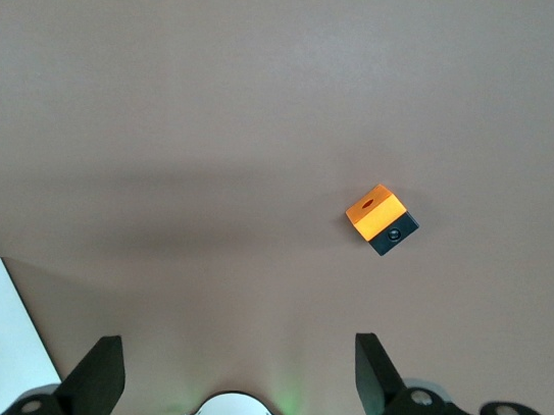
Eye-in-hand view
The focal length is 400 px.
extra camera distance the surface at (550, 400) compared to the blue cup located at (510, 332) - No blue cup in view
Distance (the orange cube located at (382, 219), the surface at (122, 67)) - 44.4 centimetres
